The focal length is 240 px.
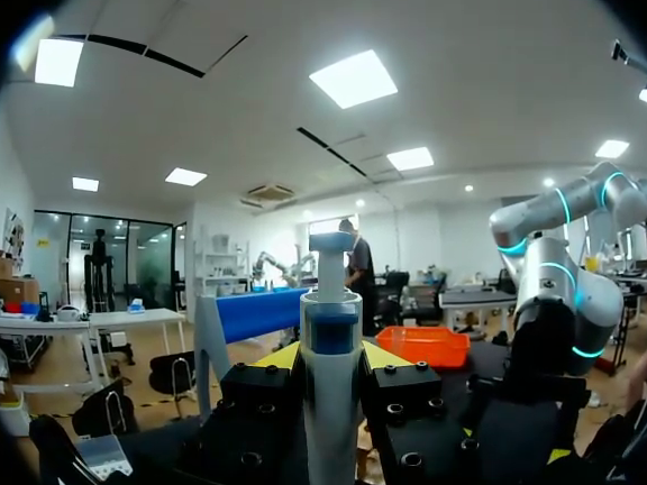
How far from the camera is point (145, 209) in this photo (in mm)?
4471

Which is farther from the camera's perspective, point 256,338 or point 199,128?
point 256,338

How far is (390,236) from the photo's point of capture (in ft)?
18.252

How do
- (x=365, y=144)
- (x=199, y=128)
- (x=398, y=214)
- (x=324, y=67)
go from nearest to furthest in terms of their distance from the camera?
1. (x=324, y=67)
2. (x=199, y=128)
3. (x=365, y=144)
4. (x=398, y=214)

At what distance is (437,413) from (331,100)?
96.62 inches

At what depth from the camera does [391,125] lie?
95.66 inches

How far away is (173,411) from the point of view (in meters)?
1.201

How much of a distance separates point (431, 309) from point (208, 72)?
337.2cm

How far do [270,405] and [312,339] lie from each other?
0.030m

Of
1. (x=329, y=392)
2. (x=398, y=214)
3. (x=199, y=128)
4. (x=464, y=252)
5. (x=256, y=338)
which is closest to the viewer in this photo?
(x=329, y=392)

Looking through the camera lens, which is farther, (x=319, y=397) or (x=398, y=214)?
(x=398, y=214)

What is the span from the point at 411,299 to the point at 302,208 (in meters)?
3.047

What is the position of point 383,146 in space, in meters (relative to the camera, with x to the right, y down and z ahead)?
(0.792, -1.293, 2.945)

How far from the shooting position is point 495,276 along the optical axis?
415.8 cm

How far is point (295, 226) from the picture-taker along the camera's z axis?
6.633 m

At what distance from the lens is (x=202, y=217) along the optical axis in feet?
15.089

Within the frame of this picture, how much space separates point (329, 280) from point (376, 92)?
2248 millimetres

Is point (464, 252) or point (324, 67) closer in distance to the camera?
point (324, 67)

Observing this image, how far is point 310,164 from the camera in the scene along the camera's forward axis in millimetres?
3455

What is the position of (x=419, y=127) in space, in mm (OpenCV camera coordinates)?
(1117, -1377, 2426)

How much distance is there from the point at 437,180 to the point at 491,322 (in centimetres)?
265.3

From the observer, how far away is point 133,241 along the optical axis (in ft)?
13.917

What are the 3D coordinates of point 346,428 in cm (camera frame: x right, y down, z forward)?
(0.9, 7.4, 7.3)
